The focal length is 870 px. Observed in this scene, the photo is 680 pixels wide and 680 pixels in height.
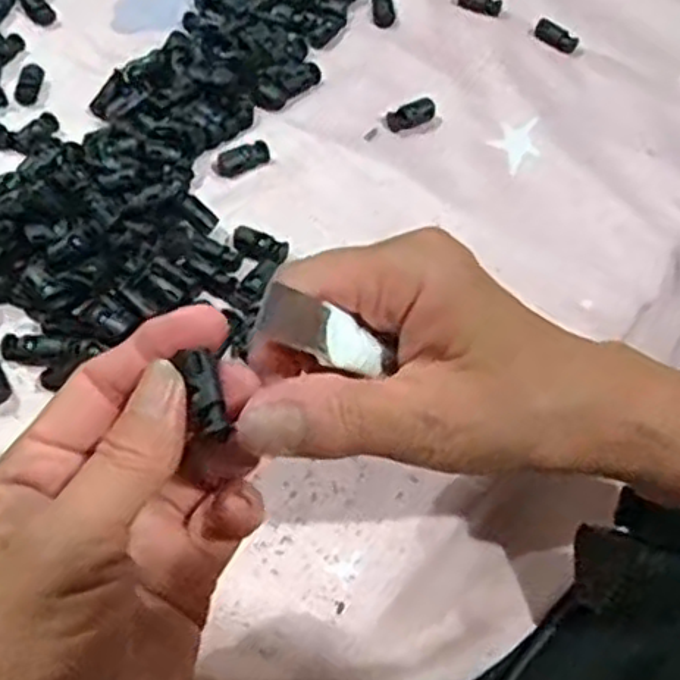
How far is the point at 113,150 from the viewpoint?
1.452 ft

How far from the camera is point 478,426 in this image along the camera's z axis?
0.256 m

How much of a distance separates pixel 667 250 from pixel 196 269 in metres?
0.230

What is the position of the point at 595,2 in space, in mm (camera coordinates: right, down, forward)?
(161, -214, 560)

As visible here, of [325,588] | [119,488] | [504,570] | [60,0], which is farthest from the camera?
[60,0]

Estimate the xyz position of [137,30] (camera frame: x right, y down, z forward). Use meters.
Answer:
(-0.124, -0.189, 0.528)

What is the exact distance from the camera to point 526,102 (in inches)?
19.43

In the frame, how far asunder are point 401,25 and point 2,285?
292mm

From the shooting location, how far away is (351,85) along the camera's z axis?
502 mm

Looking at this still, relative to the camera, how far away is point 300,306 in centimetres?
24.8

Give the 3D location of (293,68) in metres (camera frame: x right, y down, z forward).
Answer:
(-0.028, -0.157, 0.504)

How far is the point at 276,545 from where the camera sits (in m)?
0.337

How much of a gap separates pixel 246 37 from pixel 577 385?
33.9 cm

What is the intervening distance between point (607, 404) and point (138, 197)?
253 mm

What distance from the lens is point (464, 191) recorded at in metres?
0.460

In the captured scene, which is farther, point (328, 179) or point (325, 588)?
point (328, 179)

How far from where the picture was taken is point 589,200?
450 millimetres

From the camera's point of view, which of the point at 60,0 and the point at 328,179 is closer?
the point at 328,179

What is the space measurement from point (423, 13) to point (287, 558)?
36.5 cm

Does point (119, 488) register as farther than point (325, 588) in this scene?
No

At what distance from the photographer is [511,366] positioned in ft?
0.860

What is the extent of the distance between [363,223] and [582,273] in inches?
4.37

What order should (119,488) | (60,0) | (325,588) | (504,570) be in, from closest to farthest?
(119,488)
(325,588)
(504,570)
(60,0)
